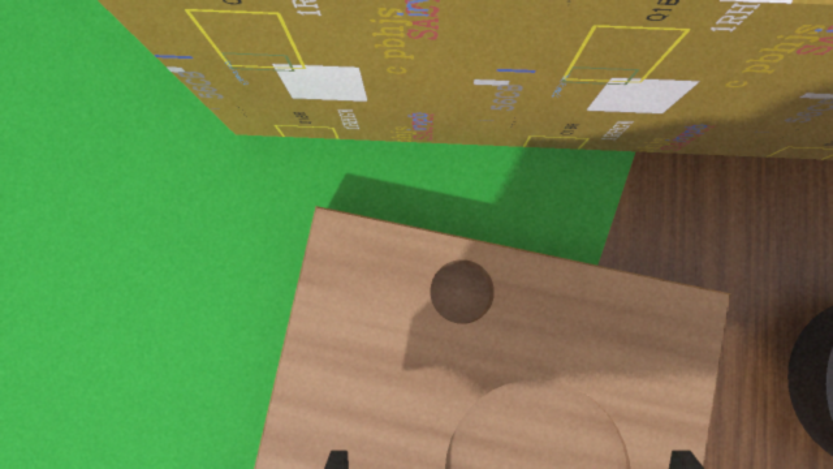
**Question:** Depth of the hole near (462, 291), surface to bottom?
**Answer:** Approx. 1.2 cm.

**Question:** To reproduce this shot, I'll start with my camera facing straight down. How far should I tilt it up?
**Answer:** Approx. 7 deg.

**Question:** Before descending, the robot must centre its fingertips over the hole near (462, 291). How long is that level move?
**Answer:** Approx. 3.5 cm.

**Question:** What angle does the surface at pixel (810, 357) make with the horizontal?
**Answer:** Approx. 84 deg.

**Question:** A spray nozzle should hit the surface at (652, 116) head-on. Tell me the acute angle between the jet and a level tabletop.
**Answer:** Approx. 0 deg.

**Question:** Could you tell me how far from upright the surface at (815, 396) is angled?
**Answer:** Approx. 4 deg.

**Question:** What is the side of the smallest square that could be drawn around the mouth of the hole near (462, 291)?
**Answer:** Approx. 1.5 cm.

